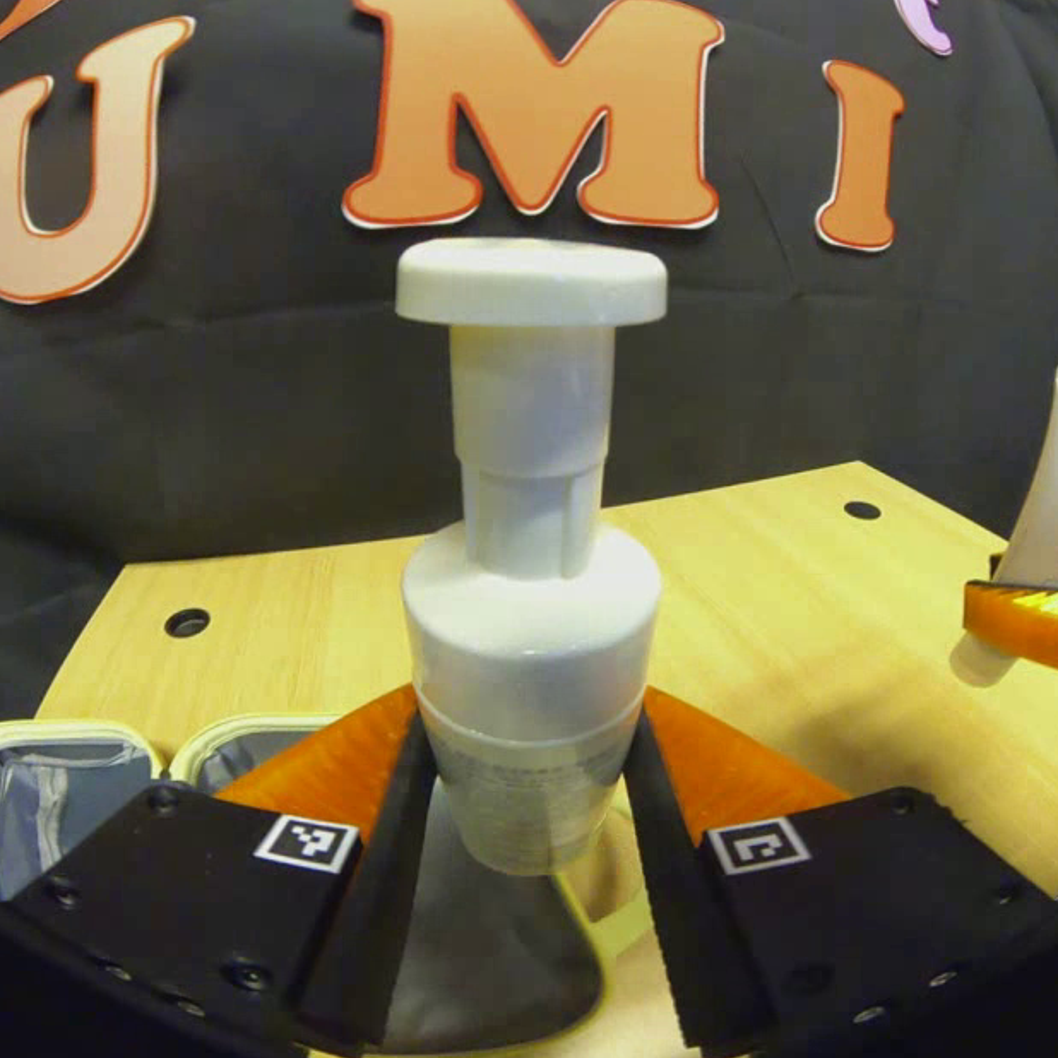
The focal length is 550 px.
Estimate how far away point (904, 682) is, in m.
0.39
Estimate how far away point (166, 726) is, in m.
0.36
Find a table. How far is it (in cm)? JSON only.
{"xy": [808, 639], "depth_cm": 46.5}
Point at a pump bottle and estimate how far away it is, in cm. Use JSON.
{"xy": [529, 606], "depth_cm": 8.8}
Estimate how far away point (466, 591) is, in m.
0.09
